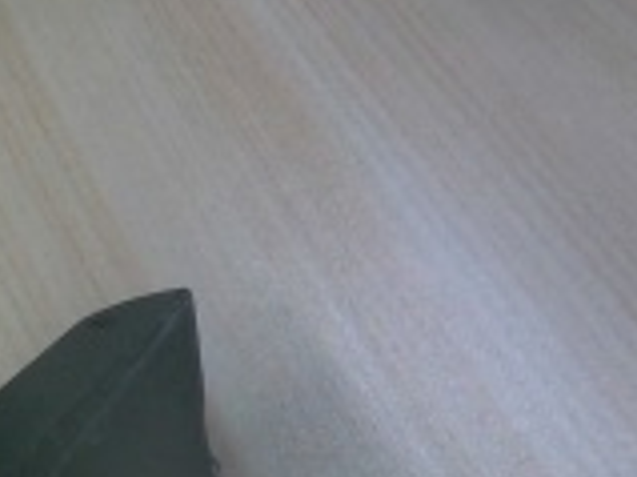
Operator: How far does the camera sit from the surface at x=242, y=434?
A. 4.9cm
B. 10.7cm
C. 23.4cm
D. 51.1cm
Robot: B.
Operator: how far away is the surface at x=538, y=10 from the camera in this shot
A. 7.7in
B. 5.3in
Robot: B.
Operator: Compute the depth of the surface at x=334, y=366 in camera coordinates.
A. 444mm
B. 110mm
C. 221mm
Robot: B.
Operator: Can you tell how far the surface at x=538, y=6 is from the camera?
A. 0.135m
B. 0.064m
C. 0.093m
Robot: A.
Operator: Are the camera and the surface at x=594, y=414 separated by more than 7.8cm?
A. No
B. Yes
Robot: B.
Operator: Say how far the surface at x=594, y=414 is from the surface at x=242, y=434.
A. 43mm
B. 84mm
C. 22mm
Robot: A.
